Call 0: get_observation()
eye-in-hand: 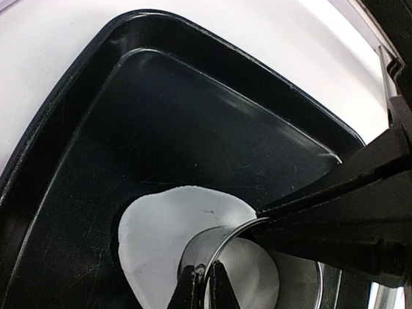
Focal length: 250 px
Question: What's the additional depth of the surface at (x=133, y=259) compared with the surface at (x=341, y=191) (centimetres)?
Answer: 2.1 centimetres

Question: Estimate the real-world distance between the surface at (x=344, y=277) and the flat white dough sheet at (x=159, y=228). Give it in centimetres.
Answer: 15.3 centimetres

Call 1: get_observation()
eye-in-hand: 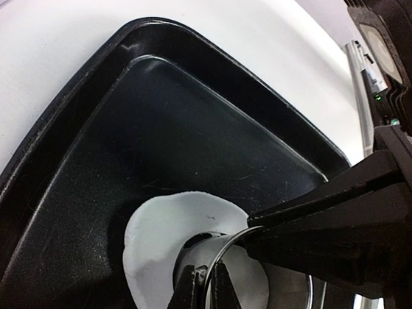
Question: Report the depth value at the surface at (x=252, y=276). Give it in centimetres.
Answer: 13.2 centimetres

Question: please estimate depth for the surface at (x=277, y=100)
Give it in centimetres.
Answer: 19.4 centimetres

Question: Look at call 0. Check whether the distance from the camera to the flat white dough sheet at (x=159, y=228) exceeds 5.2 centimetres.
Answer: yes

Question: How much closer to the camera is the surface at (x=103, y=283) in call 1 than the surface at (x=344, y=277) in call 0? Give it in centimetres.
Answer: 5.3 centimetres

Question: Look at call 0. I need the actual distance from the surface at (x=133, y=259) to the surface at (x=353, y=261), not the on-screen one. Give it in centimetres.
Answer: 10.9 centimetres

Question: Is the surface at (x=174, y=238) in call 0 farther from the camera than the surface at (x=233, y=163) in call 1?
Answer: no

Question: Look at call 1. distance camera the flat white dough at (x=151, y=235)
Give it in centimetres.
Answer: 12.5 centimetres

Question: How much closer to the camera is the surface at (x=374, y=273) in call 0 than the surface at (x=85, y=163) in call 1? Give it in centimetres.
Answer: 3.7 centimetres

